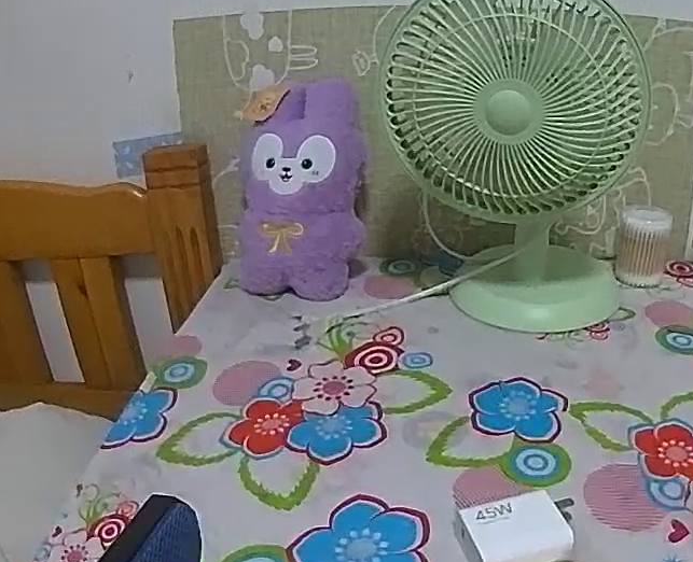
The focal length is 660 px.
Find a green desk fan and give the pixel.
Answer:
[520, 142]

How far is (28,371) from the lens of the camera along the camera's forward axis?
2.918 ft

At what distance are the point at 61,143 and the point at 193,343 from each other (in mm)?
350

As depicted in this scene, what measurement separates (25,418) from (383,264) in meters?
0.433

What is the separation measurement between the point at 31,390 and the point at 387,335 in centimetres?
59.5

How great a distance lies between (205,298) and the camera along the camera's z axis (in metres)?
0.707

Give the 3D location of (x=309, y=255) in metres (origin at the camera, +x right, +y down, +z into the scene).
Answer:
(-0.037, -0.025, 0.664)

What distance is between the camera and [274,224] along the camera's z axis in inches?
26.15

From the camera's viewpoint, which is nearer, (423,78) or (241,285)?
(423,78)

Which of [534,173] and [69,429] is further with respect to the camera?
[69,429]

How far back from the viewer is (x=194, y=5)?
683mm

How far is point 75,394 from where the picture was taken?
0.885 m

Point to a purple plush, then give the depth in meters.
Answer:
(301, 196), 0.654 meters

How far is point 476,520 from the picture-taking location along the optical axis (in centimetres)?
35.4

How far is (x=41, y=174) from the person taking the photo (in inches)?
31.08

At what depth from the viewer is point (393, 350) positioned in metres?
0.582

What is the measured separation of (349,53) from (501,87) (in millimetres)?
264

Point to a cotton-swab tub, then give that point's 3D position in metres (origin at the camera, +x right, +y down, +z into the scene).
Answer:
(643, 250), at (0.310, -0.034, 0.645)

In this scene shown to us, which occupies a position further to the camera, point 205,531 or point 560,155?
point 560,155

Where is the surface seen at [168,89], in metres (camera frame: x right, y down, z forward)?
(-0.211, -0.219, 0.729)
